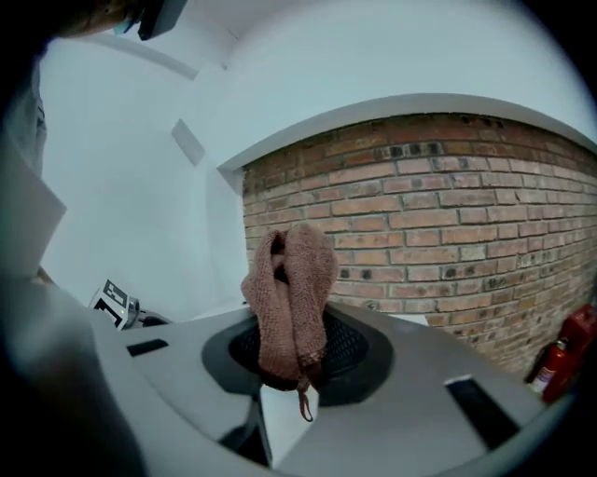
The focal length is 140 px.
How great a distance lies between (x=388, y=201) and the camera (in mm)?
419

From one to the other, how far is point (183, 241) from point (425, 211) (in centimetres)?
90.6

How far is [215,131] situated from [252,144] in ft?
1.035

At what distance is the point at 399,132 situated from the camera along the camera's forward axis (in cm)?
37.5

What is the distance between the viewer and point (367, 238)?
0.457m

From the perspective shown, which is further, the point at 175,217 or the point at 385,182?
the point at 175,217

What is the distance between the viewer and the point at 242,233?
2.447 feet

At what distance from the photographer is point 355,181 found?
468 millimetres

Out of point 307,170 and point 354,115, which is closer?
point 354,115

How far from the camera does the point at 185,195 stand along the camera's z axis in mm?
610

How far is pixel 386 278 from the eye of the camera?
16.78 inches

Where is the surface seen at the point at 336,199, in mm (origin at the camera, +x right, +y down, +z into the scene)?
(135, -128, 505)

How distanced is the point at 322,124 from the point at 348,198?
0.921 ft

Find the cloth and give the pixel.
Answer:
(291, 290)

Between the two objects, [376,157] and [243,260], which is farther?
[243,260]

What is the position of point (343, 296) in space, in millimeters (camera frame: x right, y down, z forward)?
(167, 236, 497)

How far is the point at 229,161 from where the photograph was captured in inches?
23.21

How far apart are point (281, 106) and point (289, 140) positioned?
0.449 feet
